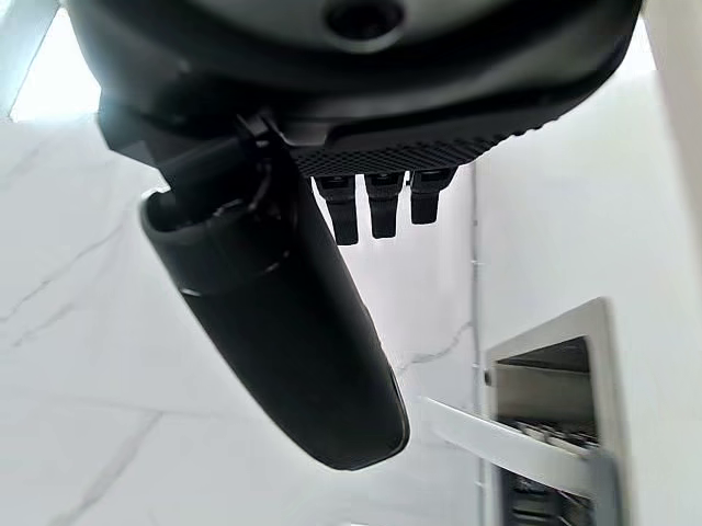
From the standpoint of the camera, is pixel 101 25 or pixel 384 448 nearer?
pixel 101 25

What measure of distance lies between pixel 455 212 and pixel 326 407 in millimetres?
683

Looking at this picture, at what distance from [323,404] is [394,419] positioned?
0.075 feet

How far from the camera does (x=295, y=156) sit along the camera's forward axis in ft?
0.210

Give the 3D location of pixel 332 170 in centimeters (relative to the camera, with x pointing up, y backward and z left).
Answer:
(2.5, -8.0, 0.4)

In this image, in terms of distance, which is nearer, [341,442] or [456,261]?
[341,442]

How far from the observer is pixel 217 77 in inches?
1.79

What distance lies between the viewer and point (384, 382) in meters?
0.079

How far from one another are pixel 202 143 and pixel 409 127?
1.32 inches

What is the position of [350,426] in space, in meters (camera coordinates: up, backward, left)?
(-0.036, -0.078, 0.000)

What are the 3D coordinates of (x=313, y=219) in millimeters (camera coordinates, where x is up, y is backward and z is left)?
(10, -62, 7)

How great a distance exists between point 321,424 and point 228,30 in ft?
0.242

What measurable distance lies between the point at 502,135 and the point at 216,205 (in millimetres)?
54

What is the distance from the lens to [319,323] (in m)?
0.064

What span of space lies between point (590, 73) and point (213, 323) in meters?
0.073

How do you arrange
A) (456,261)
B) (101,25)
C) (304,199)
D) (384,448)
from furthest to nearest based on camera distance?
(456,261) → (384,448) → (304,199) → (101,25)

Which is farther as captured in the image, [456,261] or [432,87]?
[456,261]

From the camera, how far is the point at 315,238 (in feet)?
0.201

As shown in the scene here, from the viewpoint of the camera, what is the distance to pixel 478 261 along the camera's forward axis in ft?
2.114

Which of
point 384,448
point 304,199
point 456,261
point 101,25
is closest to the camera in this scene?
point 101,25

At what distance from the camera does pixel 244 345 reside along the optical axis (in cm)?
6.3

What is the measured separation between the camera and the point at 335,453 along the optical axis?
0.082 metres

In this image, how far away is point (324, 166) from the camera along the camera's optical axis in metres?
0.076
